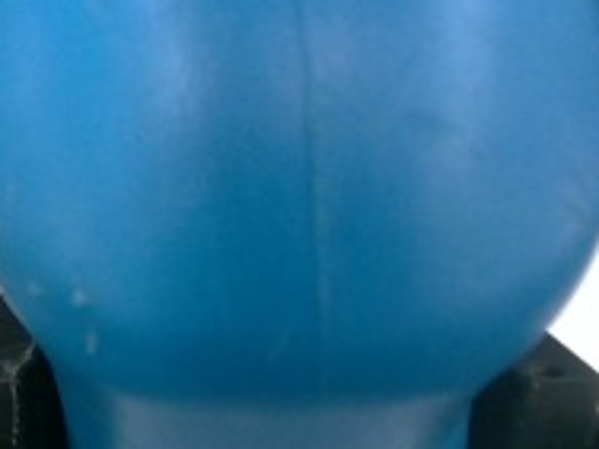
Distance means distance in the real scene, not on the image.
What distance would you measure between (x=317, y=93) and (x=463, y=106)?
0.035 ft

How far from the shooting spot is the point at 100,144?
5.0 cm

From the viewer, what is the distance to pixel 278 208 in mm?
51

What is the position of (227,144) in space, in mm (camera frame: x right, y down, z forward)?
(-5, -6, 50)

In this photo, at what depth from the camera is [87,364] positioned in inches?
2.24

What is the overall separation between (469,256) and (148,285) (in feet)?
0.081

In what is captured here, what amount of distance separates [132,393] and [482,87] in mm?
37

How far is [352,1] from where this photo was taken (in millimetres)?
50

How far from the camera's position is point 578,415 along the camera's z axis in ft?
0.254

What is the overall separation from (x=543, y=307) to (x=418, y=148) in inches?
0.76

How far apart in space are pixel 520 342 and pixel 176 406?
0.030 m

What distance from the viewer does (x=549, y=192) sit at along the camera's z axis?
5.7 cm

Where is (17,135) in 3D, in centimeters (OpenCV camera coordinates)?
(-2.2, -0.7, 5.1)

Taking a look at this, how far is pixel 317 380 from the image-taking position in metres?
0.057

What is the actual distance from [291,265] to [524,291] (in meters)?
0.019

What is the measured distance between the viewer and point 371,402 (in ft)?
0.197

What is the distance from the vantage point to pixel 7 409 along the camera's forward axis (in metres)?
0.067

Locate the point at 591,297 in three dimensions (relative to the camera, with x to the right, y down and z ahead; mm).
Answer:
(129, 34, 339)
